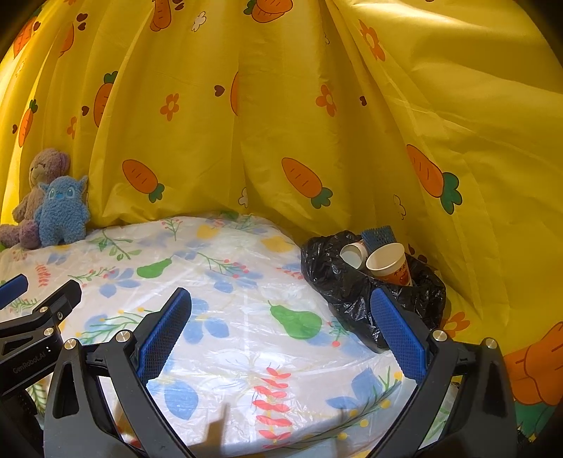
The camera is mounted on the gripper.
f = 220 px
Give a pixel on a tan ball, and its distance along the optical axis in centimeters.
no tan ball visible
Give the pixel coordinates of a paper cup.
(x=388, y=264)
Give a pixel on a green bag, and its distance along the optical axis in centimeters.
no green bag visible
